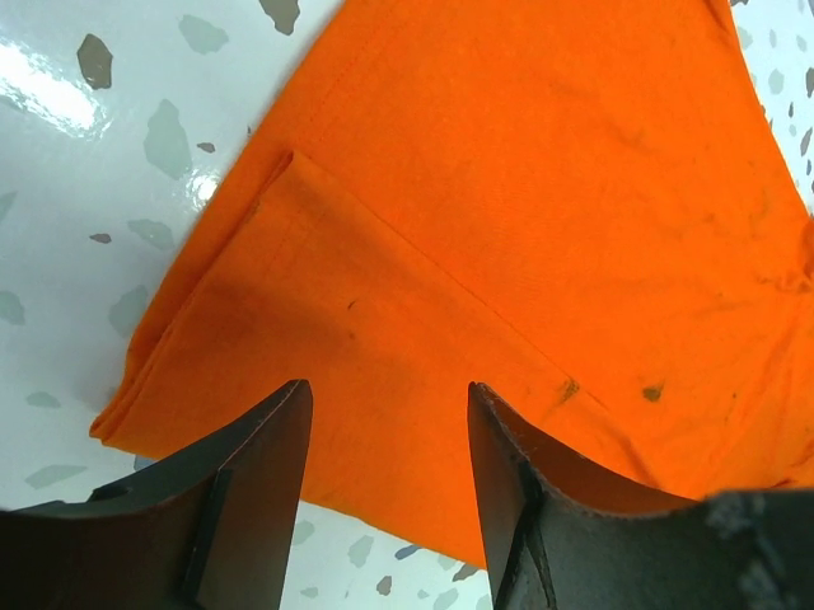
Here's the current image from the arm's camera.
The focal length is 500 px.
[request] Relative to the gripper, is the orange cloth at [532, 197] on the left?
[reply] no
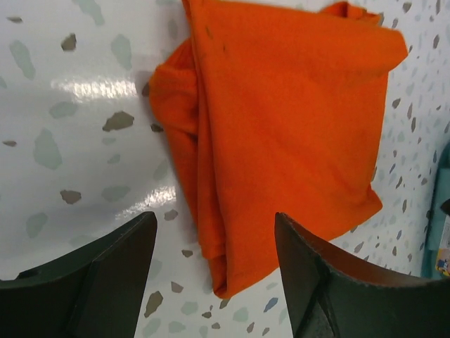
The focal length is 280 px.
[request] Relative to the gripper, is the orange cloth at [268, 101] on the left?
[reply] no
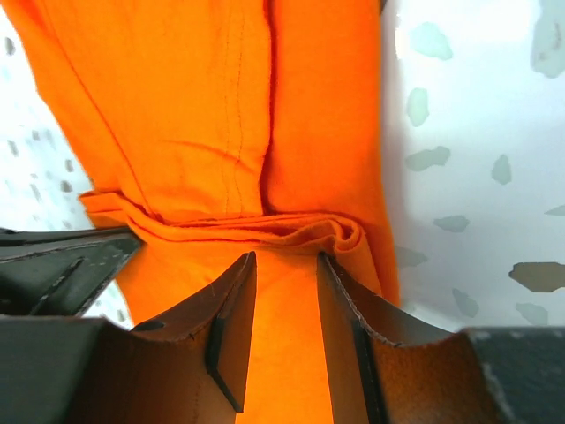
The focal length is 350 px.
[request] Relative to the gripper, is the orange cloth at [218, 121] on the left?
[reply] yes
